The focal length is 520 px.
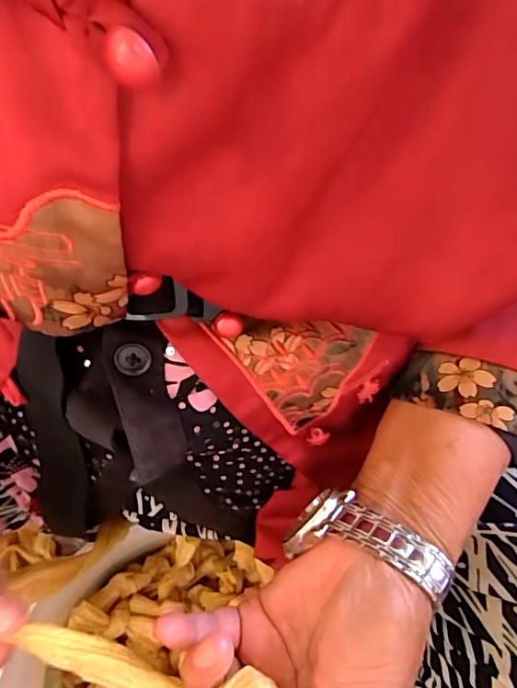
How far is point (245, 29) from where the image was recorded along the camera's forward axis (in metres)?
0.111

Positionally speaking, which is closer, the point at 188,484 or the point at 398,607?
the point at 398,607

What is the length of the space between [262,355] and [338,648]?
0.121 metres

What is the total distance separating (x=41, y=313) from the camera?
0.595 feet

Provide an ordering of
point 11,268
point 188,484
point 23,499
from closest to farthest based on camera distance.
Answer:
point 11,268 → point 188,484 → point 23,499

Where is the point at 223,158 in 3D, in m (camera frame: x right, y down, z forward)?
(-0.009, -0.046, 0.137)

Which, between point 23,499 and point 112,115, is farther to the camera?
point 23,499

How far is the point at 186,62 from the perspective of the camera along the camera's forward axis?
0.383 ft

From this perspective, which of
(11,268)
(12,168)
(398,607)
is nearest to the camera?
(12,168)

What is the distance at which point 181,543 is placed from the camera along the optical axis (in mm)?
442

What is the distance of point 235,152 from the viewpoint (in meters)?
0.135

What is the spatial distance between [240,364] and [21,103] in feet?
0.412

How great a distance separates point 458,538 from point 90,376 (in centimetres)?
17.2

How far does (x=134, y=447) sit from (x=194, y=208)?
0.113 meters

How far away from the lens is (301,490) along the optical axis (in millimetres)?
289

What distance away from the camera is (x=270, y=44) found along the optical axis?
11.5 centimetres

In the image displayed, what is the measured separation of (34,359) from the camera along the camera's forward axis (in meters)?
0.225

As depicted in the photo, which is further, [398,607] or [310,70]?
[398,607]

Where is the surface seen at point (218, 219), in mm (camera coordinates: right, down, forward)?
(-11, -34, 151)

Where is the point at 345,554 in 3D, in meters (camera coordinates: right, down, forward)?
(0.037, 0.090, 0.213)

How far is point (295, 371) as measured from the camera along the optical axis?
0.233 metres

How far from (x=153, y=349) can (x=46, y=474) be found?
0.135 metres

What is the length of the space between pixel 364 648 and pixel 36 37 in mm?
208
